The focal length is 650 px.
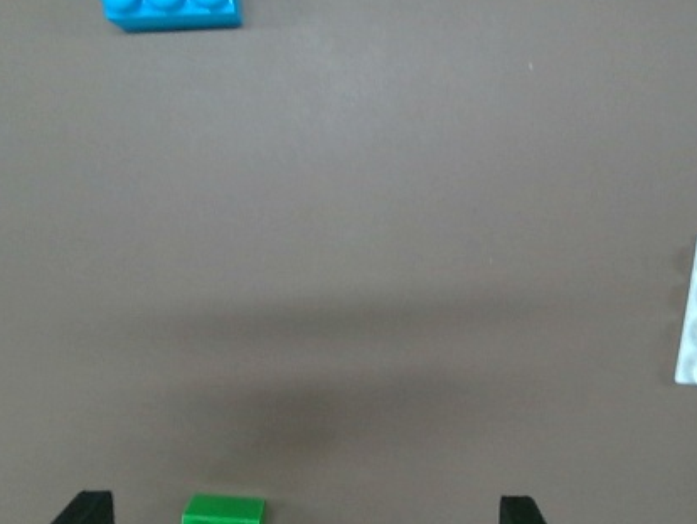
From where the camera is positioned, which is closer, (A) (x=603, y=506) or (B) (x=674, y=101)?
(B) (x=674, y=101)

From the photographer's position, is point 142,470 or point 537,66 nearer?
point 537,66

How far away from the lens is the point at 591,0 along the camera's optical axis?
51.0 cm

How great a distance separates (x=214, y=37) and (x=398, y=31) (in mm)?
143

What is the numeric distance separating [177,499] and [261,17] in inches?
16.01

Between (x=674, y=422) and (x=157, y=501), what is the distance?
45.4 cm

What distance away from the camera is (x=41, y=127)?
513 millimetres

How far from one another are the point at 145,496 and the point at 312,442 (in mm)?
152

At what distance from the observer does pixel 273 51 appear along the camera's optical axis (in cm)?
51.0

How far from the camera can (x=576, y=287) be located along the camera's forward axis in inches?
21.43

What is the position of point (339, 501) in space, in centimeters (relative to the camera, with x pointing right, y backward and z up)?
(-0.8, -56.6, -20.8)

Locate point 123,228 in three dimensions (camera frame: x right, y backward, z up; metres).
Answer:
(-0.181, -0.526, 0.027)

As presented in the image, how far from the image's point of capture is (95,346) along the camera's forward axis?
540 millimetres

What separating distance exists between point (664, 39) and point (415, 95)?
20.4cm

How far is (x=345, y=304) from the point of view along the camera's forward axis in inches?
21.28

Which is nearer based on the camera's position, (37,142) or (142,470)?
(37,142)

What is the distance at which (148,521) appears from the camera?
22.21 inches

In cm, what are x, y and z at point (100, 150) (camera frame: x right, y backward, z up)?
(-19.7, -51.7, 8.8)

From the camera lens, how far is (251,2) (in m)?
0.504

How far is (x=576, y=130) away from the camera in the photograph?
1.722ft

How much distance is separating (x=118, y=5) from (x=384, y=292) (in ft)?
0.960
